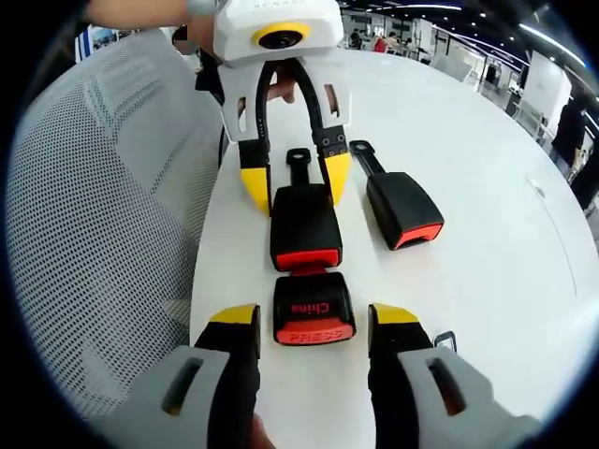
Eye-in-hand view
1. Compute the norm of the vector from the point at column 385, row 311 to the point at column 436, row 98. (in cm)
59.8
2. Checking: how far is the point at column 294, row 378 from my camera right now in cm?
10.5
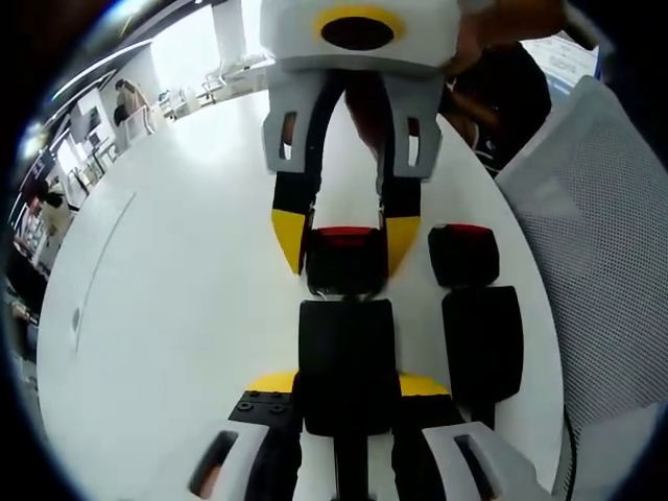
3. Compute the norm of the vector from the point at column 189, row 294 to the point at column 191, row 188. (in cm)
14.8
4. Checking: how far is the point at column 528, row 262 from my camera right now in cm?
16.0
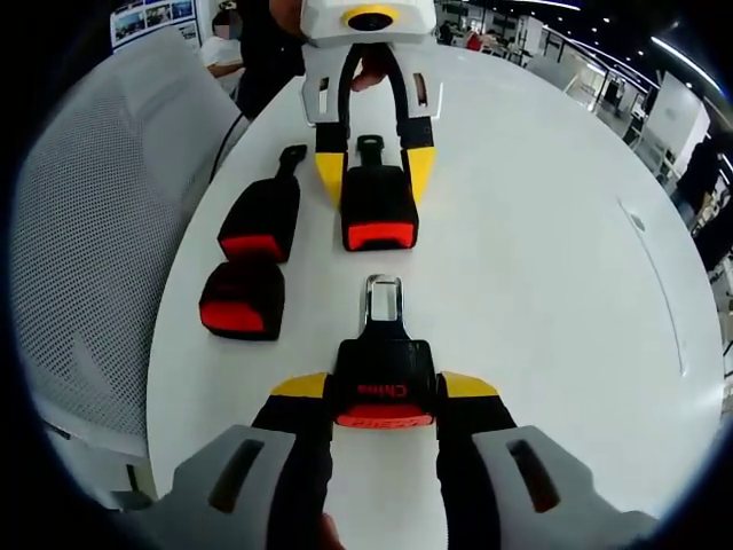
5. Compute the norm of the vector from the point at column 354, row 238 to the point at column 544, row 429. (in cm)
18.2
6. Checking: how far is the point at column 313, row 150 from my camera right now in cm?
24.1
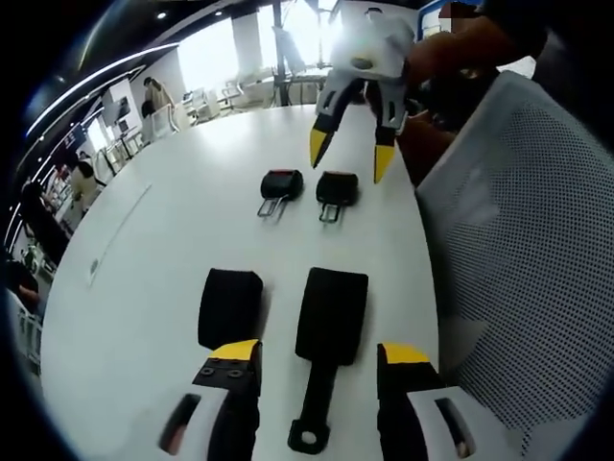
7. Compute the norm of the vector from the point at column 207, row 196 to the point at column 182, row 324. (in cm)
18.8
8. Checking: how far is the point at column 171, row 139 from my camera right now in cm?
51.2
